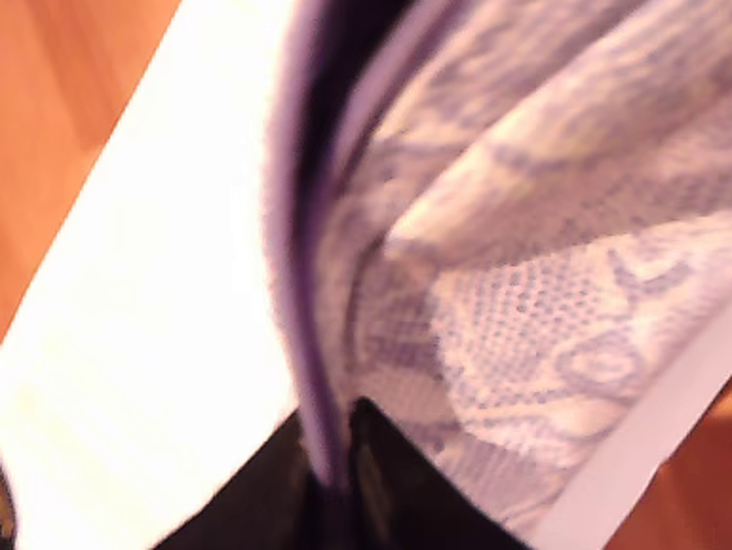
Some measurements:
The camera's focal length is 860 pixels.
distance from camera to the surface at (244, 431) (m)? Answer in a sentence.
It's 0.28 m away.
How far off is the surface at (706, 366) from whoever took this picture (m)? Tell me briefly.
Around 0.23 m.
Need depth of the surface at (160, 118) from the camera. Give it in m. Tell me briefly.
Estimated at 0.30 m.
Estimate the distance from the camera to the surface at (210, 326). Give it in m. Answer in a sentence.
It's roughly 0.29 m from the lens.
How far is the surface at (0, 157) located from the surface at (4, 427) (m)? Tell me briefly.
About 0.11 m apart.
